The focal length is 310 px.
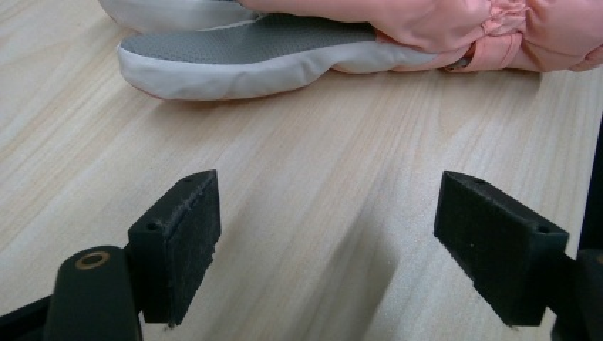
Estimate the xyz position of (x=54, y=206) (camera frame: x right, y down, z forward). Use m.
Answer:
(-0.090, 0.013, 0.112)

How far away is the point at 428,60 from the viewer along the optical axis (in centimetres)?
13.4

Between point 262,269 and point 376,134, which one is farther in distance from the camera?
point 376,134

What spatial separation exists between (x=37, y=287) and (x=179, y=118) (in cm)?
7.7

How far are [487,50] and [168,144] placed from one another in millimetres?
140

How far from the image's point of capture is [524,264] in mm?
65

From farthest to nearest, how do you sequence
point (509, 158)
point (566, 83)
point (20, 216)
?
point (566, 83) > point (509, 158) > point (20, 216)

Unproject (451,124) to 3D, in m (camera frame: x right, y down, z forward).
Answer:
(0.071, -0.022, 0.146)

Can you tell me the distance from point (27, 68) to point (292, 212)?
0.421ft

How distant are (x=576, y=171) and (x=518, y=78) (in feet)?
0.178

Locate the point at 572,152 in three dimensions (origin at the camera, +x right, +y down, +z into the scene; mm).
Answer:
(132, -9, 149)

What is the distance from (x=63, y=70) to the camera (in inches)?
5.22

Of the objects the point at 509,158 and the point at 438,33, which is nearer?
the point at 438,33

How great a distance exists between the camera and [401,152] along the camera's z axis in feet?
0.451

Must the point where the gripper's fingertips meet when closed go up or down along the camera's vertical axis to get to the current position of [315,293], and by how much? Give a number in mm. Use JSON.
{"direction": "down", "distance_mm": 37}

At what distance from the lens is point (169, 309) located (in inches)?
2.58

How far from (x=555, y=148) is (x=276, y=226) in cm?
14.0

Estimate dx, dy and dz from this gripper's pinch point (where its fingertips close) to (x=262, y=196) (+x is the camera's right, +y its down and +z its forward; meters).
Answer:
(-0.025, 0.003, 0.009)

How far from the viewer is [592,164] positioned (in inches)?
5.85

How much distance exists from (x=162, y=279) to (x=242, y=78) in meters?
0.077

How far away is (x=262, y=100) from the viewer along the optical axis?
0.139 metres

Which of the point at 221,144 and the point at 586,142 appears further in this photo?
the point at 586,142

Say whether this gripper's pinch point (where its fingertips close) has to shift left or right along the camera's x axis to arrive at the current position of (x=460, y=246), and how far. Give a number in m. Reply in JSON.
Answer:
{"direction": "right", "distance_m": 0.034}

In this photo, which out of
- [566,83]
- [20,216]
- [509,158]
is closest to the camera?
[20,216]

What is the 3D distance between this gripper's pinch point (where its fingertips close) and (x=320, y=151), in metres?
0.025

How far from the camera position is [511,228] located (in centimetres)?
6.8

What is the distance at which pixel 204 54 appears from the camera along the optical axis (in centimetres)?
10.9
